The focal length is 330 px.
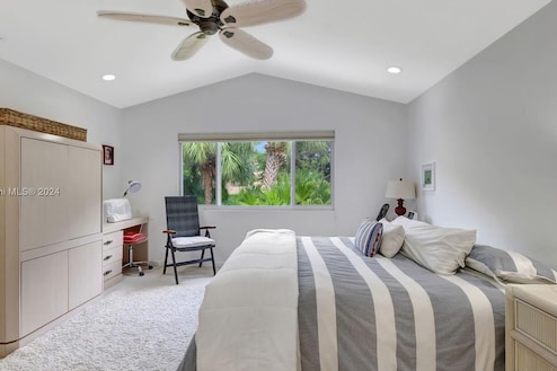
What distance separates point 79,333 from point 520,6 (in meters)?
3.83

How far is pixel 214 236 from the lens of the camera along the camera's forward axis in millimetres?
4651

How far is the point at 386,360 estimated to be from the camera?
5.13ft

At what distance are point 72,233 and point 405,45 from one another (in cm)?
335

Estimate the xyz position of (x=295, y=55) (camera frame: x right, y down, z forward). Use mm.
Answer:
(192, -1421, 3656)

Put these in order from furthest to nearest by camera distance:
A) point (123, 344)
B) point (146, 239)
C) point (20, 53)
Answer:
1. point (146, 239)
2. point (20, 53)
3. point (123, 344)

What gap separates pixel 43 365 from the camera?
6.85ft

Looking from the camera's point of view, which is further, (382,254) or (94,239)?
(94,239)

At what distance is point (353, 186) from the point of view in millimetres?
4566

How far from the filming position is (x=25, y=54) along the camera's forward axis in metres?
2.86

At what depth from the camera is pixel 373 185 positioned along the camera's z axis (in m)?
4.55

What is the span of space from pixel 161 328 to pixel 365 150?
3.31 metres

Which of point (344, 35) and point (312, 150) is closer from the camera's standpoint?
point (344, 35)

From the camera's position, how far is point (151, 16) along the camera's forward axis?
6.26 ft

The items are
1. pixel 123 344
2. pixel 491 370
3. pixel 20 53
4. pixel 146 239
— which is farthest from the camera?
pixel 146 239

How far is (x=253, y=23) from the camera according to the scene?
1.96 metres

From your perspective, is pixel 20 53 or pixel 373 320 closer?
pixel 373 320

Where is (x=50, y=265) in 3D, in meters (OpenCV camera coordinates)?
(-1.83, 0.64, 2.62)

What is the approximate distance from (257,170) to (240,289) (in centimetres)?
319

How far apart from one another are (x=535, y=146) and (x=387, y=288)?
138cm

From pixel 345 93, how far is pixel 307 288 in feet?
11.4

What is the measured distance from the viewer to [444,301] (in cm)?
161

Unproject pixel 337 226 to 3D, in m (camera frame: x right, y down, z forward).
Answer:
(0.83, 0.57, 4.59)
